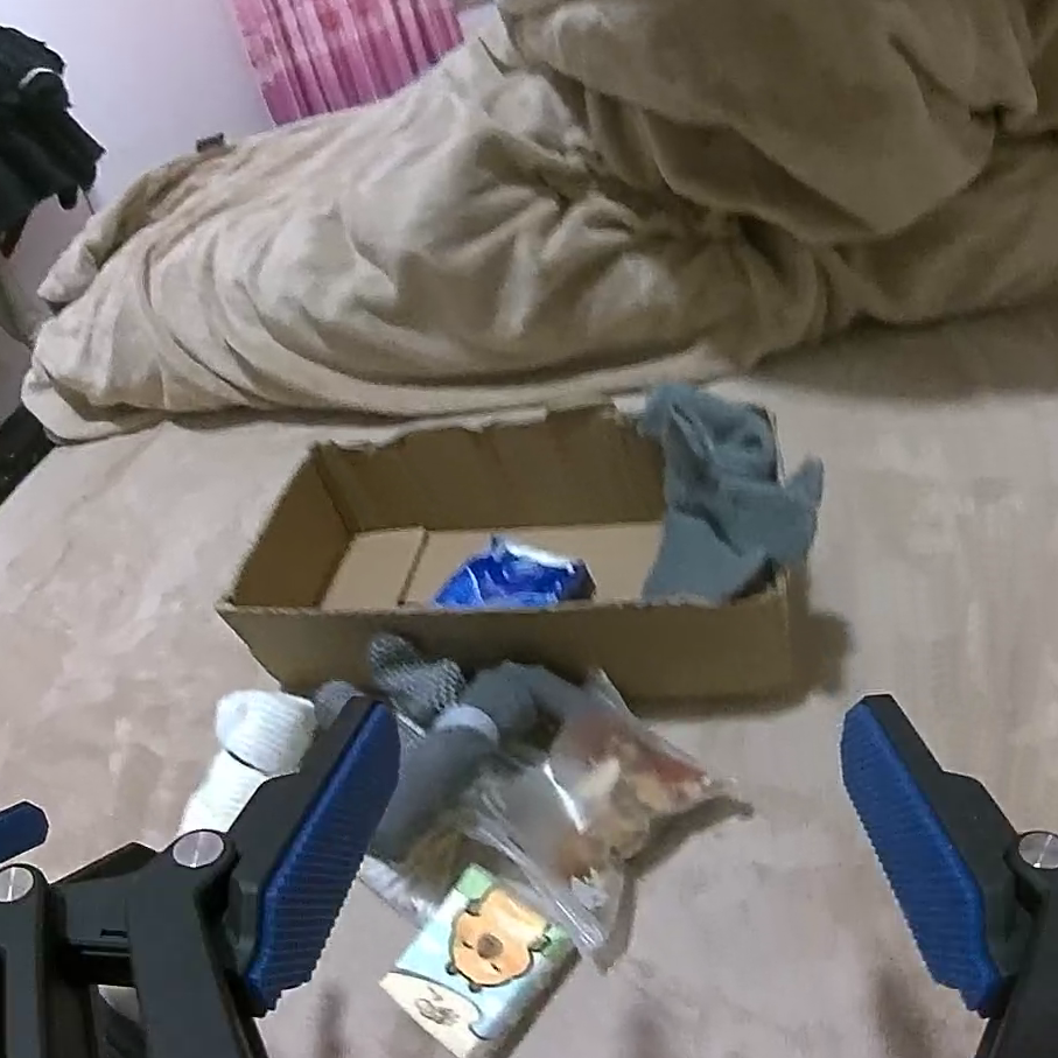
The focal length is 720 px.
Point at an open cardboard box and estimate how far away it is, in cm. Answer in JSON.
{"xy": [516, 636], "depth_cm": 27.1}
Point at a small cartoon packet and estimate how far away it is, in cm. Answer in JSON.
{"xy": [481, 962], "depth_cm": 21.2}
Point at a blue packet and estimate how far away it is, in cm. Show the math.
Pixel: (516, 580)
Endpoints: (454, 572), (590, 572)
Size in the image = 590 - 454 = 136 px
Real size ~ 6.8 cm
Depth = focal length * real size / size in the image = 720 * 6.8 / 136 = 36.0 cm
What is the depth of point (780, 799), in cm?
25.3
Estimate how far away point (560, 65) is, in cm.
42.0
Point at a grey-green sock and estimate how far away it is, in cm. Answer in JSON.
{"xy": [726, 496], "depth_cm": 27.9}
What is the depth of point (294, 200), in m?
0.573
